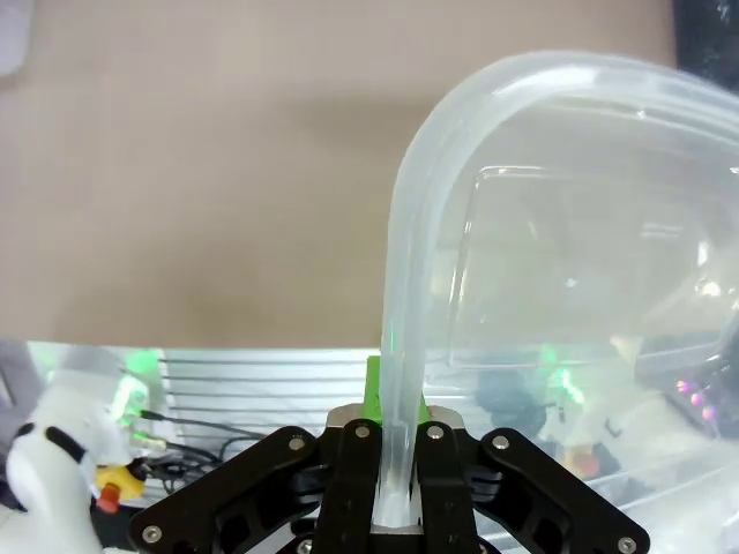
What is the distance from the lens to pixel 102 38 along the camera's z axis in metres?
0.261

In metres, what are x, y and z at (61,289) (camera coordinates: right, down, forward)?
(-0.315, 0.006, 0.347)

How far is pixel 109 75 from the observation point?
277 millimetres

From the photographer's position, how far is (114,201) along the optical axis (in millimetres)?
324

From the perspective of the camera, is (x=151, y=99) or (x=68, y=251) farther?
(x=68, y=251)

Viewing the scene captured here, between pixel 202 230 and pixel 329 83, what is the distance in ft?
0.549

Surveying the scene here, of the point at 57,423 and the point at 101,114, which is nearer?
the point at 101,114

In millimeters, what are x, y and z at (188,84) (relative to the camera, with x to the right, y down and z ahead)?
(-149, -163, 296)

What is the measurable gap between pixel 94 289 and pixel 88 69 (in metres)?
0.211

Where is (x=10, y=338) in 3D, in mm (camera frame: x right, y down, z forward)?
(-421, 65, 358)

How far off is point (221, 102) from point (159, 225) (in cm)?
12.2

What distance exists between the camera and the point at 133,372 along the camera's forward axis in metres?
0.540

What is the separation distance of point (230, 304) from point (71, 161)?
0.208 meters

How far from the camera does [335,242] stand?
374 millimetres

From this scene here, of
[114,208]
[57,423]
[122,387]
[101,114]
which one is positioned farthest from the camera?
[122,387]

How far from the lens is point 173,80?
11.47 inches

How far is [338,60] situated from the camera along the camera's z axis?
30.8 centimetres

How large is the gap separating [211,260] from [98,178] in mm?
133

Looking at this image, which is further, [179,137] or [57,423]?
[57,423]

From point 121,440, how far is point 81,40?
50.2 centimetres

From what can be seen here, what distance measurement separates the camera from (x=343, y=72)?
1.027 feet

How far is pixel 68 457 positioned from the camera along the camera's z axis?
36.2 cm

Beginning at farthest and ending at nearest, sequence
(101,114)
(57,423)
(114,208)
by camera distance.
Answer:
1. (57,423)
2. (114,208)
3. (101,114)
